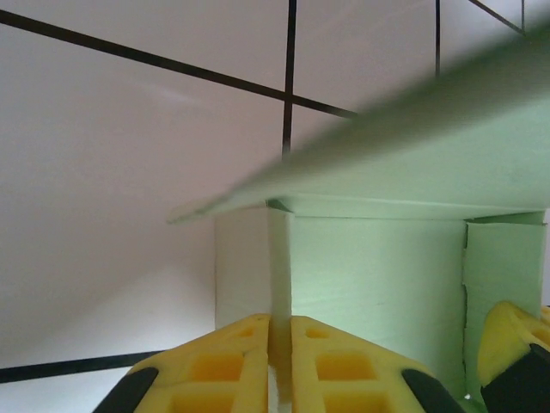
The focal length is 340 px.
> Find the difference in distance from the camera, the spot at 314,311 versus the spot at 178,379. Give it in cm. Number only.
7.9
> For this photo, is the spot at 107,37 or the spot at 252,380 closer to the camera?
spot at 252,380
> What's the spatial distance between the spot at 108,266 and the spot at 178,379? Give it in cm. Number only.
5.8
> Please compare the spot at 444,328 and the spot at 44,385 and say which is nearer to the camera.
spot at 44,385
> Is the gap between the camera and the spot at 108,266 smaller than 4.5 cm? Reply YES or NO.
NO
> Tell me the distance between the spot at 444,328 and the spot at 107,37. Give it in cm. Number only.
20.1
> The spot at 252,380 to the spot at 44,385, how far? Give it in cm. Number only.
7.4
